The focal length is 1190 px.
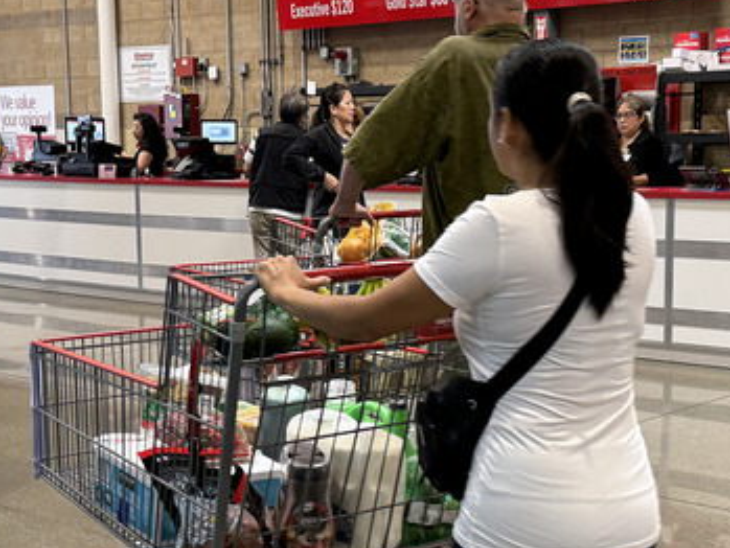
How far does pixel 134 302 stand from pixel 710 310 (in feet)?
14.8

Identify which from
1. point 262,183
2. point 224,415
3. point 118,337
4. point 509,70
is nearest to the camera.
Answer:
point 509,70

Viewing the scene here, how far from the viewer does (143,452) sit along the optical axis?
241 centimetres

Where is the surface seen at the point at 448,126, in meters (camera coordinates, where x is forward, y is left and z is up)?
(3.11, -0.22, 0.38)

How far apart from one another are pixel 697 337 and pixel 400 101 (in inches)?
165

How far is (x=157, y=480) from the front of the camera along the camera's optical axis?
232 centimetres

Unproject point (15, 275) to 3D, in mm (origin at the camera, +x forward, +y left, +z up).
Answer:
(10345, 3058, -9)

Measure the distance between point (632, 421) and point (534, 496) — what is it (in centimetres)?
23

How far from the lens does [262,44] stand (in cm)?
1161

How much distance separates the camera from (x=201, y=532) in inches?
89.7

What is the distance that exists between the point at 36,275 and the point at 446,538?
828 cm

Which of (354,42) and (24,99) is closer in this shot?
(354,42)

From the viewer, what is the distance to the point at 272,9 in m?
11.5

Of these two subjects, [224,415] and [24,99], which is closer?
[224,415]

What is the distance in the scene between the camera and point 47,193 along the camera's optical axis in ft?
32.8

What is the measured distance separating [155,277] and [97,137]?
370cm

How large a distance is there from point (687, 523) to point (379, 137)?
6.17ft

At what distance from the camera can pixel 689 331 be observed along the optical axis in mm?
6835

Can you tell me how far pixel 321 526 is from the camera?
230 centimetres

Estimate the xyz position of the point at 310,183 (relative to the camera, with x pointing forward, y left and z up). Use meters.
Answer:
(7.32, 0.34, 0.56)

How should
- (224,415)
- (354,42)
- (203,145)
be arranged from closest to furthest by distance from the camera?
(224,415) < (203,145) < (354,42)

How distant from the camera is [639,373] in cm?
663

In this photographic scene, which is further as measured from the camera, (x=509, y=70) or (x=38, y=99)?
(x=38, y=99)
